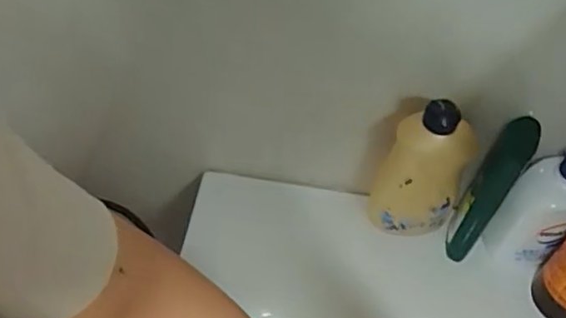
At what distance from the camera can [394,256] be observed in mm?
631

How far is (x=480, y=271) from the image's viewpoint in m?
0.637

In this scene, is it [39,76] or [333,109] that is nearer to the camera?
[39,76]

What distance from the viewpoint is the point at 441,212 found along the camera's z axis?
2.072 feet

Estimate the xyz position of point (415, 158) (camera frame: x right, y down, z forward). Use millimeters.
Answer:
(126, 0, 549)

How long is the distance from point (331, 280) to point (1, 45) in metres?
0.391

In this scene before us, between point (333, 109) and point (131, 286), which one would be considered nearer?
point (131, 286)

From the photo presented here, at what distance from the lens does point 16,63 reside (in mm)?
537

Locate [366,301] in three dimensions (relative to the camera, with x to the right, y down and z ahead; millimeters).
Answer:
(88, 149, 607)

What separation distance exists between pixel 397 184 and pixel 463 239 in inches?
4.28

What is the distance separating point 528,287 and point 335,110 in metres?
0.282

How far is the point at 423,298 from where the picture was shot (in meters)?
0.609

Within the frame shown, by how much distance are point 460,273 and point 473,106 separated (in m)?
0.182

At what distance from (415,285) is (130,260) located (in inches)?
14.95

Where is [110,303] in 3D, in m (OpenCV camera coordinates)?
(-0.093, 0.078, 0.315)

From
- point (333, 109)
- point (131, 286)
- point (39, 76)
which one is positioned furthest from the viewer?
point (333, 109)

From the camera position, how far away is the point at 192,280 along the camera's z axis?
0.342 m

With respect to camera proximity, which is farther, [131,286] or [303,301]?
[303,301]

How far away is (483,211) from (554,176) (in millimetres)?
79

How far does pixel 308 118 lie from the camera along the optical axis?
0.612 m

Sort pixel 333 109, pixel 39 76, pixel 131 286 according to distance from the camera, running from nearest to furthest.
pixel 131 286 → pixel 39 76 → pixel 333 109

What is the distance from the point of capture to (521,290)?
0.619 m

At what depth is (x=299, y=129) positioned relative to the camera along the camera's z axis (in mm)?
620
